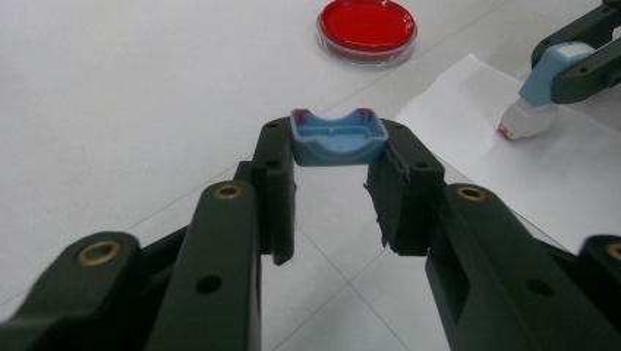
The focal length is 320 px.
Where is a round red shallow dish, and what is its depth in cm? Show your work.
Pixel: (369, 25)
Opposite edges: (320, 26), (415, 26)
Apparent span = 415 − 320 = 95 px
Actual span ≈ 7.5 cm
Distance = focal length × actual span / apparent span = 320 × 7.5 / 95 = 25.3 cm
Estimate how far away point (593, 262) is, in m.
0.061
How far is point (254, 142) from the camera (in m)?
0.196
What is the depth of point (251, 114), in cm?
21.0
